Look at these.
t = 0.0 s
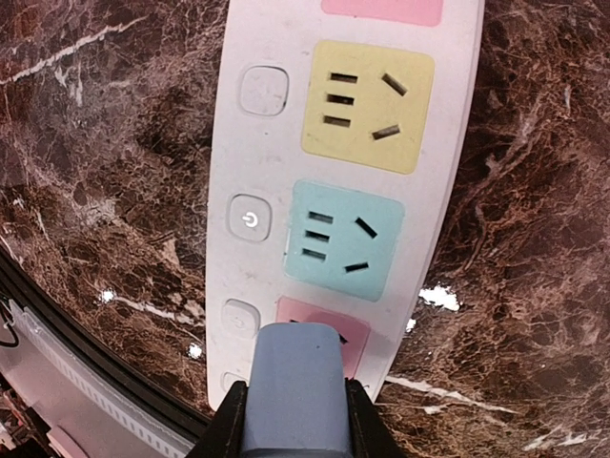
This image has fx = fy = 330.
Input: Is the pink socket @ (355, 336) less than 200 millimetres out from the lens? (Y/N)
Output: Y
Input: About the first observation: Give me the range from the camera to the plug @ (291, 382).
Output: I'd estimate 77 millimetres.
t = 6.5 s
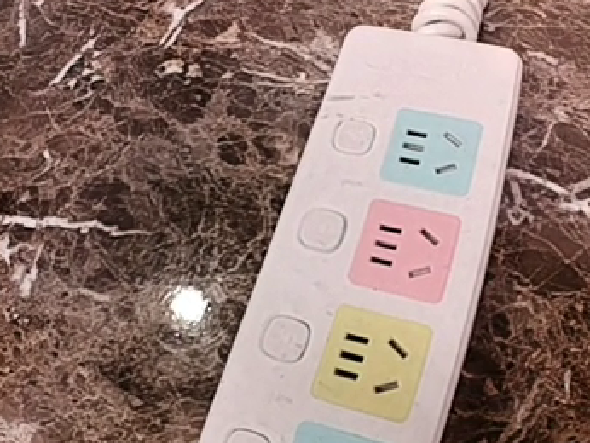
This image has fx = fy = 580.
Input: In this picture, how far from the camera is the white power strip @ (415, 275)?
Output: About 199 millimetres from the camera.
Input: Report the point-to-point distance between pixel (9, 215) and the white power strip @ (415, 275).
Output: Roughly 214 millimetres in a straight line.
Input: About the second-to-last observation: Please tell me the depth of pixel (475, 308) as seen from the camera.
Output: I'd say 120 millimetres.
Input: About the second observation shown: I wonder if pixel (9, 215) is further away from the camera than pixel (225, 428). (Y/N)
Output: Y
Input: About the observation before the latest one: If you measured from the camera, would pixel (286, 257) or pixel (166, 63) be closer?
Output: Pixel (286, 257), it seems.
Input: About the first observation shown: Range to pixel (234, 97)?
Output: It's about 97 millimetres away.
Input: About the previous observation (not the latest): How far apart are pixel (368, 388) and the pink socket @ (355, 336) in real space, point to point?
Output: Roughly 26 millimetres in a straight line.
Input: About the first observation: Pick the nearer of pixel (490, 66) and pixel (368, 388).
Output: I'd say pixel (490, 66).
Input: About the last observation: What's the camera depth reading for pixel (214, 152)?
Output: I'd say 275 millimetres.
